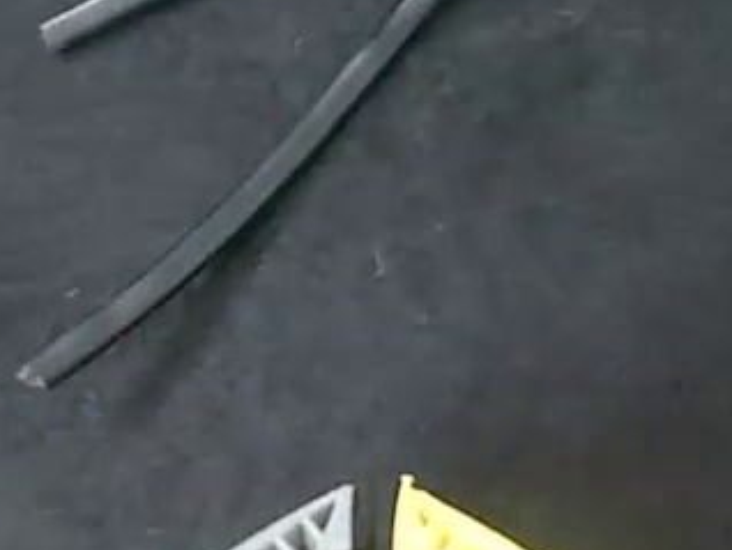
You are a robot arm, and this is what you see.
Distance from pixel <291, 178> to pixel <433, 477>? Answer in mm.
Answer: Approx. 47 millimetres.
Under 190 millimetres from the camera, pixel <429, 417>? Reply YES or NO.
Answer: YES.
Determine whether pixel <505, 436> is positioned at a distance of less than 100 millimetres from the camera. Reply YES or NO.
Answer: NO.
